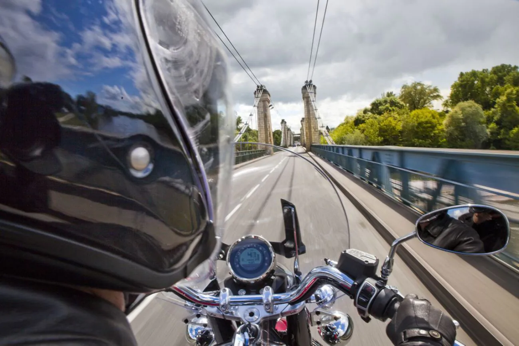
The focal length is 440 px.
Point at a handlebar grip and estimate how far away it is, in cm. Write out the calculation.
Location: (385, 304)
Endpoints: (376, 318), (393, 291)
Size in the image = √((393 - 376)² + (318 - 291)²) = 32 px
True size ≈ 5.0 cm
Depth = focal length × true size / size in the image = 440 × 5.0 / 32 = 68.8 cm
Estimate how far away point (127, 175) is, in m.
0.506
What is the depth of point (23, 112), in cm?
44.9
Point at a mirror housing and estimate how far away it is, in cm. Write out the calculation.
Location: (465, 230)
Endpoints: (416, 228), (510, 231)
Size in the image = √((510 - 416)² + (231 - 228)²) = 94 px
True size ≈ 16.5 cm
Depth = focal length × true size / size in the image = 440 × 16.5 / 94 = 77.2 cm
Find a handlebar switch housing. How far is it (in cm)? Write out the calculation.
Location: (366, 297)
Endpoints: (362, 318), (370, 278)
Size in the image = √((370 - 362)² + (318 - 278)²) = 41 px
True size ≈ 6.9 cm
Depth = focal length × true size / size in the image = 440 × 6.9 / 41 = 74.0 cm
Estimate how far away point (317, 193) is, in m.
1.062
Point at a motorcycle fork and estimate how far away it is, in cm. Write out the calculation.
Location: (299, 329)
Endpoints: (297, 345), (304, 307)
Size in the image = √((304 - 297)² + (345 - 307)²) = 39 px
True size ≈ 7.8 cm
Depth = focal length × true size / size in the image = 440 × 7.8 / 39 = 88.0 cm
